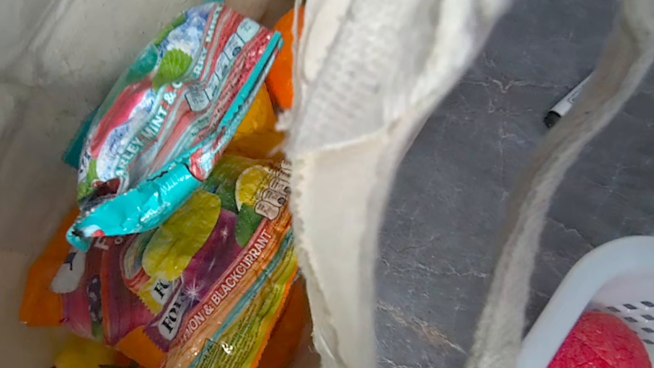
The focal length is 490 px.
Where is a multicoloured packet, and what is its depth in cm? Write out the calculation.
Position in the image: (179, 294)
Edge pixels: (127, 355), (227, 155)
Size in the image = √((227 - 127)² + (355 - 155)²) = 224 px
Real size ≈ 10.7 cm
Depth = focal length × real size / size in the image = 490 × 10.7 / 224 = 23.4 cm
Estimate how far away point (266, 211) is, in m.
0.233
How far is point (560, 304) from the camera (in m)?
0.222
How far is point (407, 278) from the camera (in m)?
0.334
